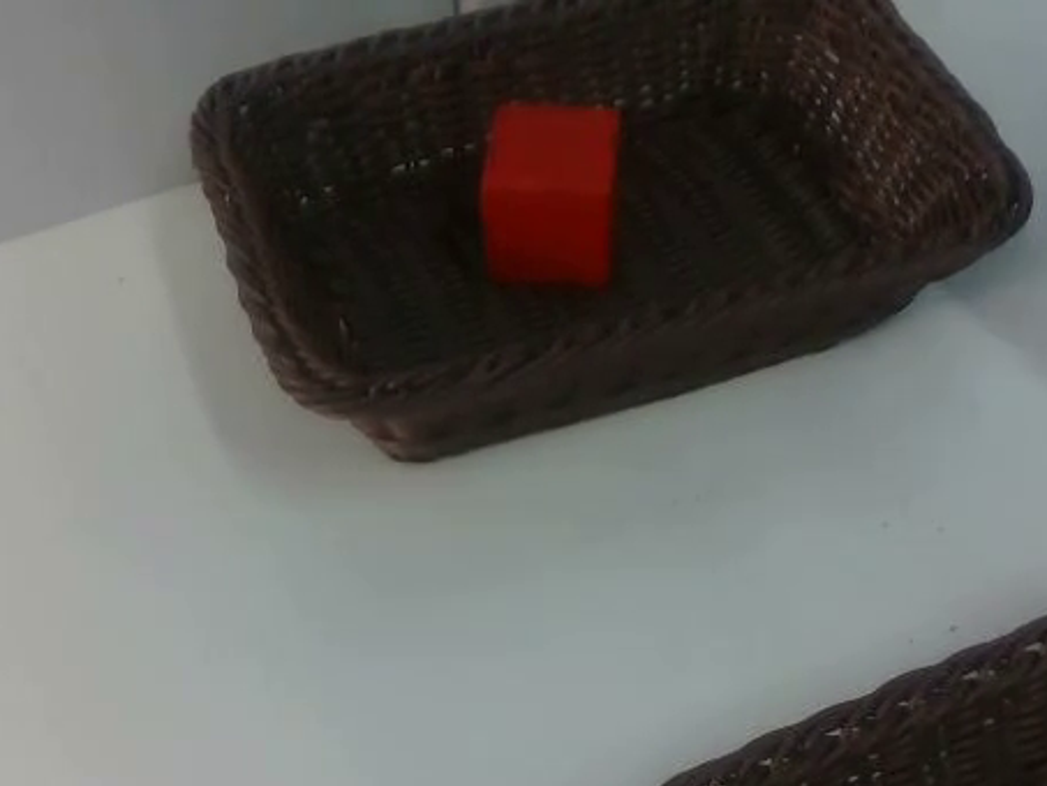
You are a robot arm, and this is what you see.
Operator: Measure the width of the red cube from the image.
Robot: 5.0 cm
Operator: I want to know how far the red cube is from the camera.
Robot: 54.7 cm
